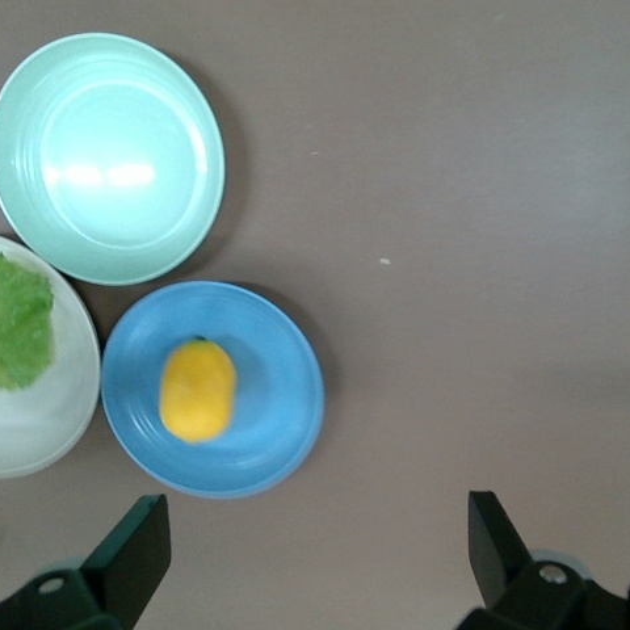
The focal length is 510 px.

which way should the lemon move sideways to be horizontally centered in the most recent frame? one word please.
Right.

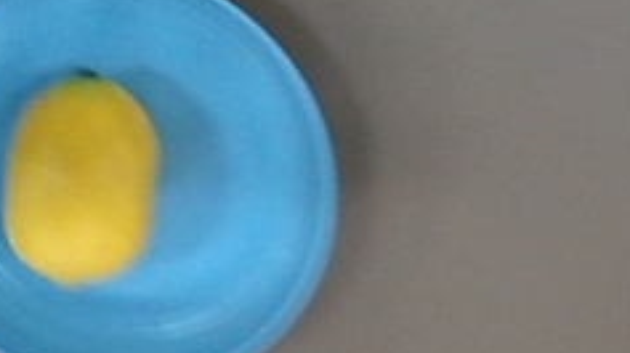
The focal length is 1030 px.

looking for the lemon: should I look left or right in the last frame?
Left.

